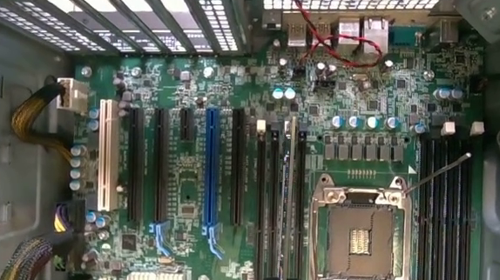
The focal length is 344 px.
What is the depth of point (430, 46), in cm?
25.4
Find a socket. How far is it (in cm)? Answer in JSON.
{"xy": [359, 238], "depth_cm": 26.5}
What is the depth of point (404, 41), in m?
0.259
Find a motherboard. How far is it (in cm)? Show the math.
Position in the image: (186, 208)
Opposite edges: (72, 180), (481, 189)
Apparent size = sqrt((481 - 72)^2 + (189 - 180)^2) = 409 px
Physical size ≈ 31.9 cm
Depth = focal length * physical size / apparent size = 344 * 31.9 / 409 = 26.8 cm
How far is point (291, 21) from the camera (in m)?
0.248
